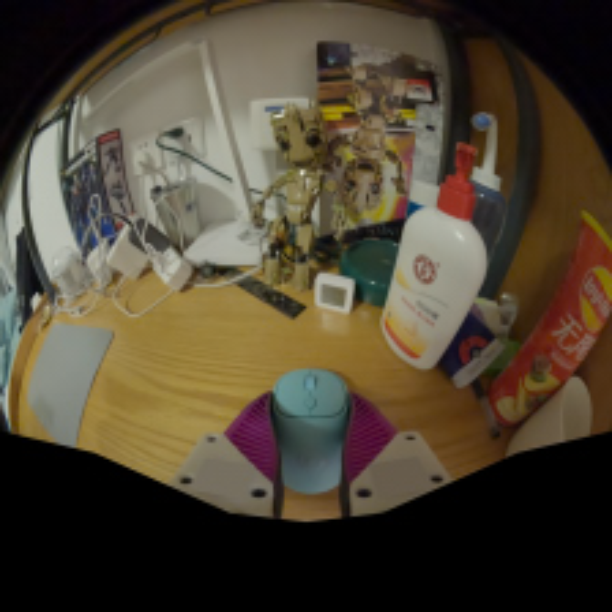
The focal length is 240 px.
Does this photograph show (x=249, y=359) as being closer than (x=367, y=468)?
No

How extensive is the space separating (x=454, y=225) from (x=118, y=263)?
453 mm

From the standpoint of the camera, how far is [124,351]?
0.771ft

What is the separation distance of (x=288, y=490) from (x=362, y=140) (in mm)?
405

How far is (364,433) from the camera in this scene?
9.9cm

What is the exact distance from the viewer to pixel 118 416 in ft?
0.558

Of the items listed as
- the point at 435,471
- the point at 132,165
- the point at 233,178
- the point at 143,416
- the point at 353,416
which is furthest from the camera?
the point at 132,165

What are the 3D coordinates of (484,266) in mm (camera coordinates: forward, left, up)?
(130, -124, 27)

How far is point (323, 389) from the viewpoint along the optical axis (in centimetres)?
13.0

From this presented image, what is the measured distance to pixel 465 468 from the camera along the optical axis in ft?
0.436

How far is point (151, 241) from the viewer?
30.6cm

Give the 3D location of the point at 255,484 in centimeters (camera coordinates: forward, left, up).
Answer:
(6.3, 1.8, -6.2)

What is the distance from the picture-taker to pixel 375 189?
1.054 ft

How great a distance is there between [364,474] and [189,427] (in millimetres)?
173

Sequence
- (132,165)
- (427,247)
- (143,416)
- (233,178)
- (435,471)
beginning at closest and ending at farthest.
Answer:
(435,471) < (427,247) < (143,416) < (233,178) < (132,165)

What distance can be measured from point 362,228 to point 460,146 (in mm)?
259

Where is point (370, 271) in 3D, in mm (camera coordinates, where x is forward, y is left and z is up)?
(286, -78, 41)

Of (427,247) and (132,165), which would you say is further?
(132,165)

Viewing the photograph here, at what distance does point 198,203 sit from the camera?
36.7 centimetres

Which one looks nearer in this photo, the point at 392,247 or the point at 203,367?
the point at 203,367

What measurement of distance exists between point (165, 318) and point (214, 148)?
0.302 m

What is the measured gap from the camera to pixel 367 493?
0.198ft

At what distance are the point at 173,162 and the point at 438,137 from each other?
0.461 metres
